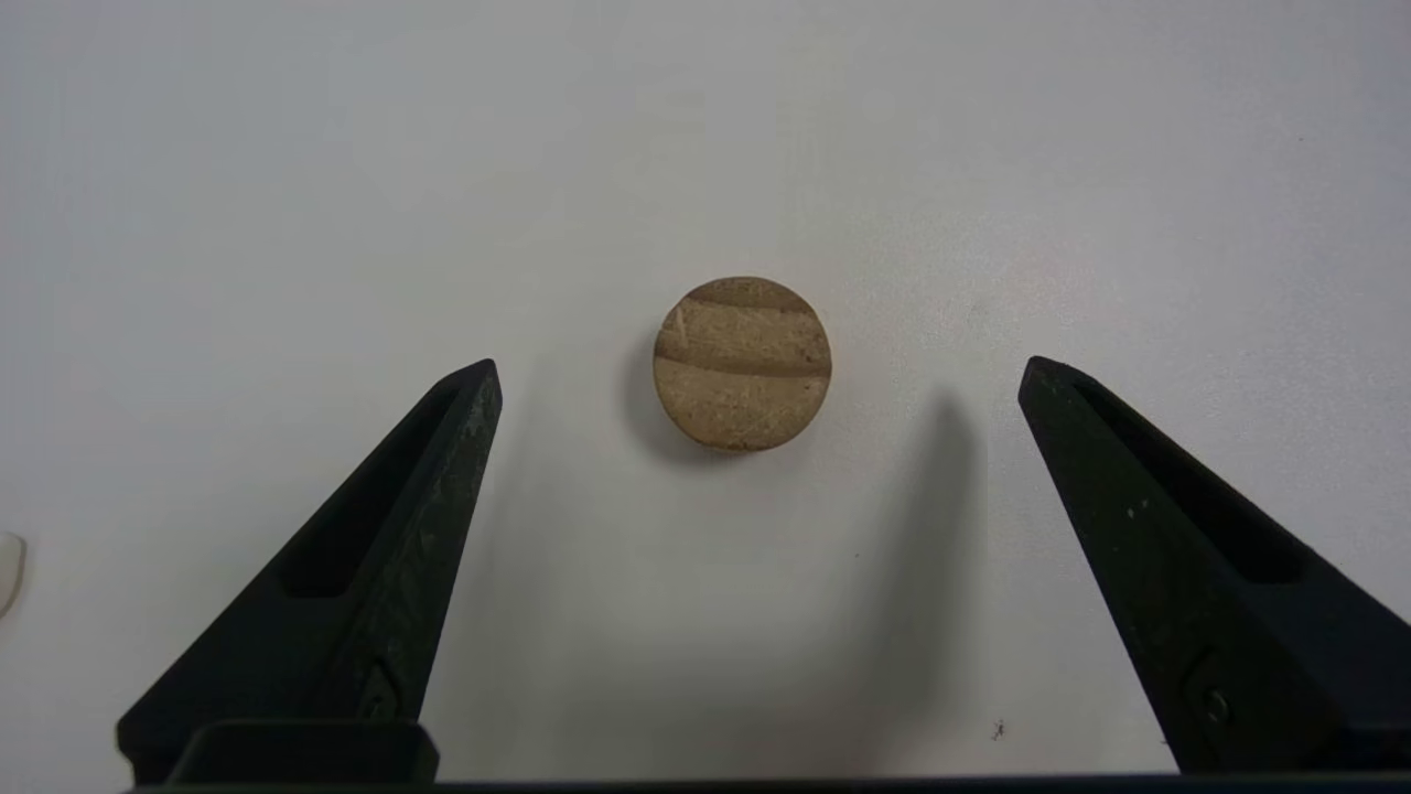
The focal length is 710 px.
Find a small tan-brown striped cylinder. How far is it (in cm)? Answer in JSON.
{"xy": [742, 362], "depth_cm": 12.8}
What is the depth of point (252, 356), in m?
0.154
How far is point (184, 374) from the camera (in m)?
0.154
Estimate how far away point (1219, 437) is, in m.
0.145
